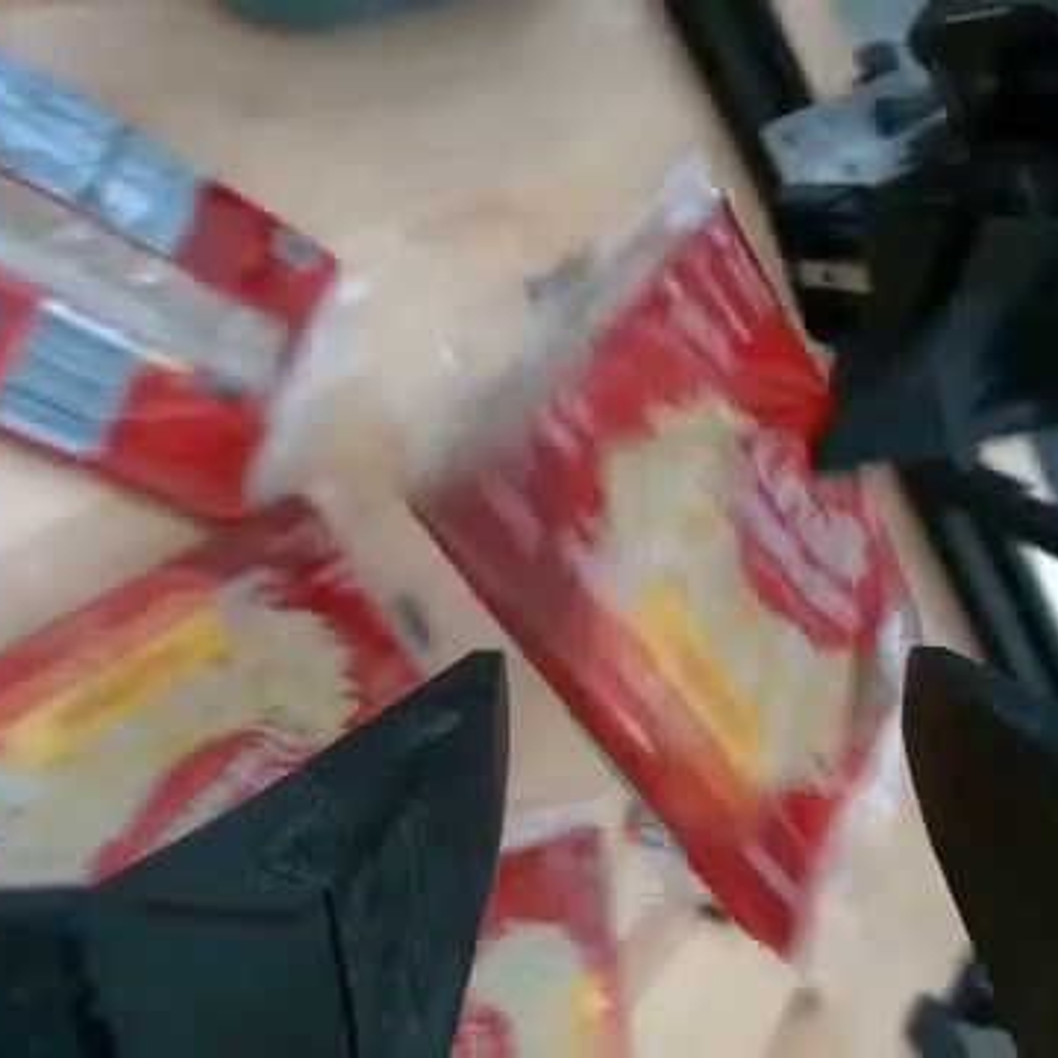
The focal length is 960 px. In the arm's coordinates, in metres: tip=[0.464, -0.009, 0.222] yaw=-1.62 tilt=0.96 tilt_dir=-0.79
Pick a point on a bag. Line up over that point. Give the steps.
Bag: at (677, 589)
Where the gripper would land: (127, 779)
Error right in the image ≈ 0.065 m
Error up in the image ≈ 0.037 m
Image right, in the arm's axes = (cos(yaw), sin(yaw)) = (cos(-1.62), sin(-1.62)) = (-0.049, -0.999)
Image up, in the arm's axes = (-sin(yaw), cos(yaw)) = (0.999, -0.049)
Move = error right * image right + error up * image up = 0.065 * (-0.049, -0.999) + 0.037 * (0.999, -0.049) = (0.034, -0.067) m
Target = tip + move = (0.464, -0.009) + (0.034, -0.067) = (0.498, -0.076) m
Length of the move = sqrt(0.034^2 + (-0.067)^2) = 0.075 m
Already lined up (within 0.02 m)? 0.075 >= 0.02, so no
